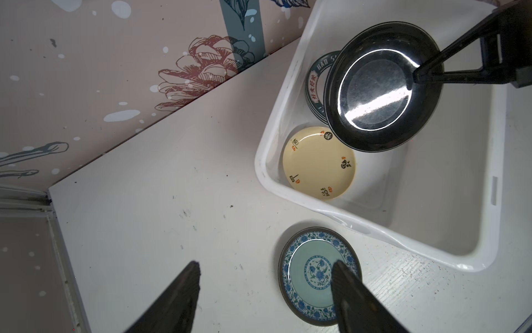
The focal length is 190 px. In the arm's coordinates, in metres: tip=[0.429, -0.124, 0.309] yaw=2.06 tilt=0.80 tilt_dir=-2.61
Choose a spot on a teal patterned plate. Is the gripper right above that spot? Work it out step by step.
Teal patterned plate: at (311, 277)
Where the gripper would land: (268, 241)
Gap right in the picture ≈ 0.081 m
Gap up in the picture ≈ -0.059 m
Picture right, in the arm's axes = (cos(yaw), sin(yaw)) = (cos(2.06), sin(2.06)) = (-0.470, 0.883)
Picture up, in the arm's axes = (-sin(yaw), cos(yaw)) = (-0.883, -0.470)
Move = gap right × picture right + gap up × picture up = 0.081 × (-0.470, 0.883) + (-0.059) × (-0.883, -0.470) = (0.014, 0.099) m
Target = tip + move = (0.429, -0.124) + (0.014, 0.099) = (0.443, -0.025) m
Length of the move = √(0.014² + 0.099²) = 0.100 m
Lined up (within 0.02 m)? 0.100 ≥ 0.02, so no
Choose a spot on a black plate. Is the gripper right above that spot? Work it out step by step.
Black plate: at (383, 92)
Where the gripper would land: (268, 241)
Gap right in the picture ≈ 0.163 m
Gap up in the picture ≈ 0.186 m
Picture right, in the arm's axes = (cos(yaw), sin(yaw)) = (cos(2.06), sin(2.06)) = (-0.470, 0.883)
Picture up, in the arm's axes = (-sin(yaw), cos(yaw)) = (-0.883, -0.470)
Move = gap right × picture right + gap up × picture up = 0.163 × (-0.470, 0.883) + 0.186 × (-0.883, -0.470) = (-0.241, 0.057) m
Target = tip + move = (0.429, -0.124) + (-0.241, 0.057) = (0.188, -0.067) m
Length of the move = √((-0.241)² + 0.057²) = 0.248 m
Lined up (within 0.02 m)? 0.248 ≥ 0.02, so no
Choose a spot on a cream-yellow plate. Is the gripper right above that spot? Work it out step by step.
Cream-yellow plate: at (319, 162)
Where the gripper would land: (268, 241)
Gap right in the picture ≈ 0.112 m
Gap up in the picture ≈ 0.149 m
Picture right, in the arm's axes = (cos(yaw), sin(yaw)) = (cos(2.06), sin(2.06)) = (-0.470, 0.883)
Picture up, in the arm's axes = (-sin(yaw), cos(yaw)) = (-0.883, -0.470)
Move = gap right × picture right + gap up × picture up = 0.112 × (-0.470, 0.883) + 0.149 × (-0.883, -0.470) = (-0.184, 0.029) m
Target = tip + move = (0.429, -0.124) + (-0.184, 0.029) = (0.245, -0.095) m
Length of the move = √((-0.184)² + 0.029²) = 0.186 m
Lined up (within 0.02 m)? 0.186 ≥ 0.02, so no
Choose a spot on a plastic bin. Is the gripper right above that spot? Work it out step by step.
Plastic bin: at (475, 259)
Where the gripper would land: (268, 241)
Gap right in the picture ≈ 0.249 m
Gap up in the picture ≈ -0.014 m
Picture right, in the arm's axes = (cos(yaw), sin(yaw)) = (cos(2.06), sin(2.06)) = (-0.470, 0.883)
Picture up, in the arm's axes = (-sin(yaw), cos(yaw)) = (-0.883, -0.470)
Move = gap right × picture right + gap up × picture up = 0.249 × (-0.470, 0.883) + (-0.014) × (-0.883, -0.470) = (-0.105, 0.226) m
Target = tip + move = (0.429, -0.124) + (-0.105, 0.226) = (0.324, 0.102) m
Length of the move = √((-0.105)² + 0.226²) = 0.249 m
Lined up (within 0.02 m)? 0.249 ≥ 0.02, so no
